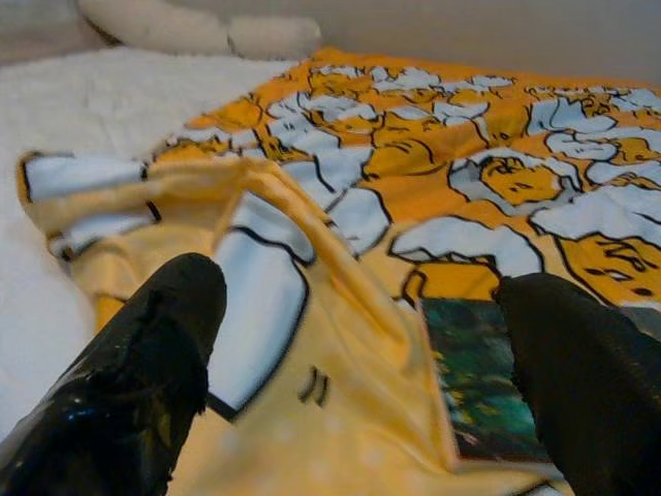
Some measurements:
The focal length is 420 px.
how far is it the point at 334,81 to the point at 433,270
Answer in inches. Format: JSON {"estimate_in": 27.9}
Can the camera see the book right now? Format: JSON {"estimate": true}
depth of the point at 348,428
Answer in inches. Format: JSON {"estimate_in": 9.1}
